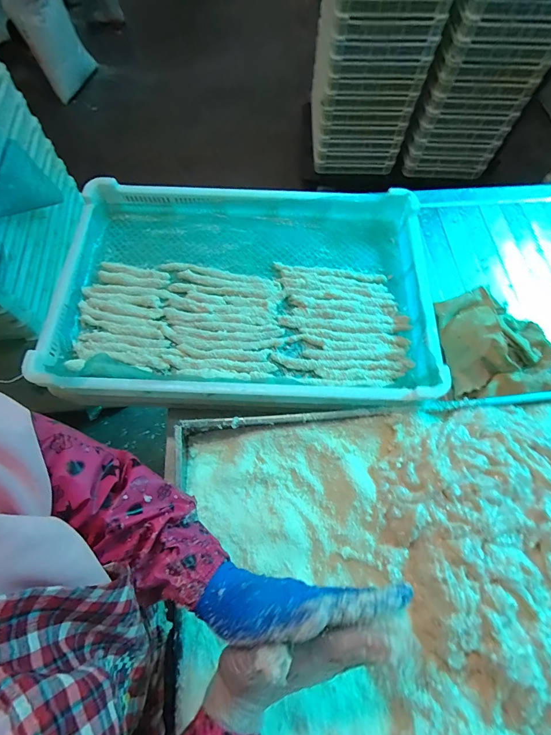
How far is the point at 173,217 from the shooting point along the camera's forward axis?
2.131ft

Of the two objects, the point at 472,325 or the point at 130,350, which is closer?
the point at 130,350

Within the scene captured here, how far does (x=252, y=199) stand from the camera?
0.62 m

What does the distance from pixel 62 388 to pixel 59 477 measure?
0.24 metres

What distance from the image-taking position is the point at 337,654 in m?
0.26

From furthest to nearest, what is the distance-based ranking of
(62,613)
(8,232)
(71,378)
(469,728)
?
(8,232) > (71,378) > (469,728) > (62,613)

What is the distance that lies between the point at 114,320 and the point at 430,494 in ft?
1.74

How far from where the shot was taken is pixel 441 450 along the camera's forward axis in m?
0.46

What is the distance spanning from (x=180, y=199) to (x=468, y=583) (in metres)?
0.73

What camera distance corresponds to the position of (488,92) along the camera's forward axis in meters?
1.40

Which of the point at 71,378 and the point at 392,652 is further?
the point at 71,378

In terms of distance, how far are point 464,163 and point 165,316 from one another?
1819 millimetres

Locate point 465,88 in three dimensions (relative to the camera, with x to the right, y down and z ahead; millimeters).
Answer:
(765, -1125, 1376)

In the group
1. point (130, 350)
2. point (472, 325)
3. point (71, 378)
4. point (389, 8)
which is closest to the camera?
point (71, 378)

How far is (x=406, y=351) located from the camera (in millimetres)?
535

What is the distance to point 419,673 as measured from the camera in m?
0.38

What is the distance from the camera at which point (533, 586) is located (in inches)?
14.94

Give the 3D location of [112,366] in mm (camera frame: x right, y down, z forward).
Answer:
(-244, -1, 506)

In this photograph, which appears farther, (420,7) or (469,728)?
(420,7)

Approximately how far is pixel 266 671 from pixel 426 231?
79.4 cm

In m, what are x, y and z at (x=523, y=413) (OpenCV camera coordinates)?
(0.363, 0.067, 0.498)

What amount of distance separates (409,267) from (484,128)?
1477mm

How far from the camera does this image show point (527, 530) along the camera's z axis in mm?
407
